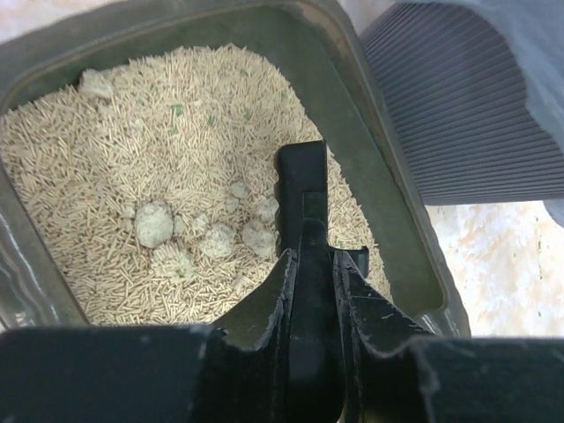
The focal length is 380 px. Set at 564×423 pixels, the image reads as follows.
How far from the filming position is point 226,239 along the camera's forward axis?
0.904 ft

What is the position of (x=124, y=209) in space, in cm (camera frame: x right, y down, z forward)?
(-10.0, -0.1, 25.4)

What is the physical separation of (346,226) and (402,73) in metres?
0.135

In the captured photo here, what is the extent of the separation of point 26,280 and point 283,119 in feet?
0.716

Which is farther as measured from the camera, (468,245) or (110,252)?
(468,245)

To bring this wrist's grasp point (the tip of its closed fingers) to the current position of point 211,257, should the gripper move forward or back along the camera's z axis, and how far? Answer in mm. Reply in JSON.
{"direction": "forward", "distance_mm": 123}

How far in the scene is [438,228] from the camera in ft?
1.339

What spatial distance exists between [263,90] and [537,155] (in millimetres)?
212

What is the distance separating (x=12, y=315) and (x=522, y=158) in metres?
0.315

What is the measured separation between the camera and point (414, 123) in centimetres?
30.6

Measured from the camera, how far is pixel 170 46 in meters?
0.265

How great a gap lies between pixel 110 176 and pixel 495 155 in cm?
26.8

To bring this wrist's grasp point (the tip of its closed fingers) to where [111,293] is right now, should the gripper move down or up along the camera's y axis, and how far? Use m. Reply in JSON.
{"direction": "down", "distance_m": 0.032}

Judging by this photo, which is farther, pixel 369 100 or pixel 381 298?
pixel 369 100

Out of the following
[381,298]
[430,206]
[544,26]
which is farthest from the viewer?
[430,206]

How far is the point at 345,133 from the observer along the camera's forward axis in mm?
314

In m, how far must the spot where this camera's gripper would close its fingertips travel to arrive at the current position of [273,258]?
0.152

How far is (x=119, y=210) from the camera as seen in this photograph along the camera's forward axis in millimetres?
253

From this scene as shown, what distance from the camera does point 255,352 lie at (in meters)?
0.063

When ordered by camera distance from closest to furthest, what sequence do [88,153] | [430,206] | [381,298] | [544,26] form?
1. [381,298]
2. [544,26]
3. [88,153]
4. [430,206]

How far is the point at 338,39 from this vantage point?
24.3 cm

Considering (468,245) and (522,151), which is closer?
(522,151)

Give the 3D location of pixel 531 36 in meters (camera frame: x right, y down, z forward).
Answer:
(0.123, -0.086, 0.175)

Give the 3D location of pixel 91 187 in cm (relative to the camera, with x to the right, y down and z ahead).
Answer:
(-11.6, -1.5, 24.4)

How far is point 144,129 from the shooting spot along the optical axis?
26.4cm

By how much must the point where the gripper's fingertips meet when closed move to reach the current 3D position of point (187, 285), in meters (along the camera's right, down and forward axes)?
(-0.077, 0.030, 0.116)
